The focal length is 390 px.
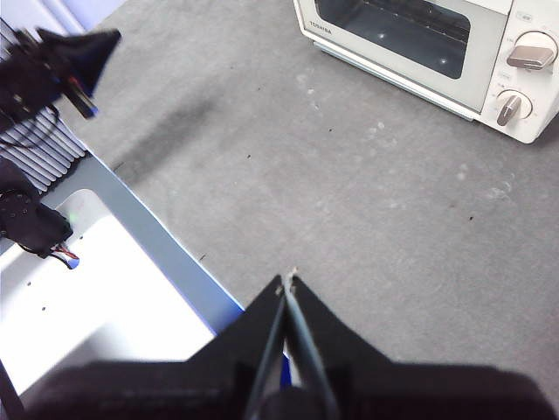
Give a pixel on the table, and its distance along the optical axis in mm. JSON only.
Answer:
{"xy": [367, 200], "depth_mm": 493}

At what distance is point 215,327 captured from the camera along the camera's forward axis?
470 mm

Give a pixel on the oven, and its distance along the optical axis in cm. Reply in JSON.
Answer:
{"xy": [420, 39], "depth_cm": 45.5}

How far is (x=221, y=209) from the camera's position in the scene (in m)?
0.538

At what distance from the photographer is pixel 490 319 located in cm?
40.4

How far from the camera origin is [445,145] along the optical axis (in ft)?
1.639

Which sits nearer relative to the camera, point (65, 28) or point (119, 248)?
point (119, 248)

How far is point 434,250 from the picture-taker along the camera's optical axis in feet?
1.464

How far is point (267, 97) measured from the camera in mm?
605

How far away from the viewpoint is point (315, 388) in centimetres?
8.3

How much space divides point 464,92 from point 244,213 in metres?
0.305

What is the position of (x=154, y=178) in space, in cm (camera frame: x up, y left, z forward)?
(4.6, 19.7, 58.8)

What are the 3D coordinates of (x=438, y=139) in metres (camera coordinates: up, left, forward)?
(0.088, -0.194, 0.506)

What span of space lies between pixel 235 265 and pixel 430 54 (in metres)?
0.343

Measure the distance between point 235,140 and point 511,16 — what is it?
0.370 metres

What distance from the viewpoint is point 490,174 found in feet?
1.542

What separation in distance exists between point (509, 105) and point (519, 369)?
0.855 feet

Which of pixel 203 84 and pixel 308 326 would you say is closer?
pixel 308 326

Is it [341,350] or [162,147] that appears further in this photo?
[162,147]
